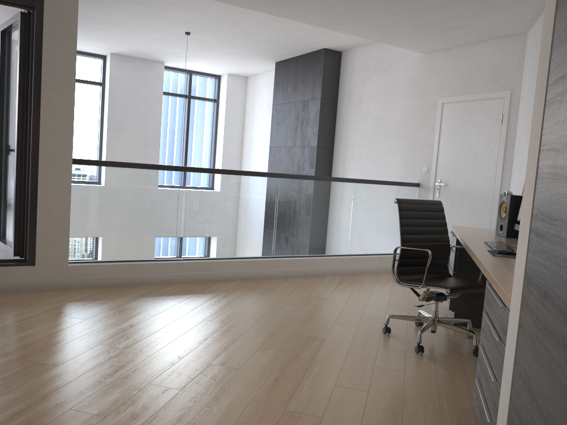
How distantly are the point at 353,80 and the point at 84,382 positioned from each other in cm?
608

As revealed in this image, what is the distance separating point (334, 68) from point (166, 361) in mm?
5913

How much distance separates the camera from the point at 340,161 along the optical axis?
25.5ft

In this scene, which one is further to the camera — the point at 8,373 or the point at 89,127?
the point at 89,127

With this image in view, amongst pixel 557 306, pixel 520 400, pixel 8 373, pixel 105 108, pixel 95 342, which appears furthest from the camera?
pixel 105 108

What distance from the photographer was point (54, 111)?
412 cm

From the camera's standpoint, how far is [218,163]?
10.7 meters

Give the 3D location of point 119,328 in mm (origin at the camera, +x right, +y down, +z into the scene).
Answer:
(-1096, 775, 3409)

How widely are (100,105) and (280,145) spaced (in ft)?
11.7

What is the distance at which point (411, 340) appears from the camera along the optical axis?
3600mm

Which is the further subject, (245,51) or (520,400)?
(245,51)

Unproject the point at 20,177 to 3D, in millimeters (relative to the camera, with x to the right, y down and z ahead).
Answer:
(-2176, -288, 4231)

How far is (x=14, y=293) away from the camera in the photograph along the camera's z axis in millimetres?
4057

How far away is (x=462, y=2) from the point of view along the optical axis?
174 inches

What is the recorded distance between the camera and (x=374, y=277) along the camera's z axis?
577cm

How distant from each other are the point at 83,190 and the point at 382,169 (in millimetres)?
4019

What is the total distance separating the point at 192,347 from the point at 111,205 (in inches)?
74.7

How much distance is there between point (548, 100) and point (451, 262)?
2.92m

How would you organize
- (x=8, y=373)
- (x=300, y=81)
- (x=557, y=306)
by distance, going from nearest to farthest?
(x=557, y=306)
(x=8, y=373)
(x=300, y=81)

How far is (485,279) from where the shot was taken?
4.00 metres

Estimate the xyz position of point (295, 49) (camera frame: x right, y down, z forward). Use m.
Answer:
(0.19, -2.51, 7.85)

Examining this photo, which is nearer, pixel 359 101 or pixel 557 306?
pixel 557 306

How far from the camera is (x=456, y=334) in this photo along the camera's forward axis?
3832mm
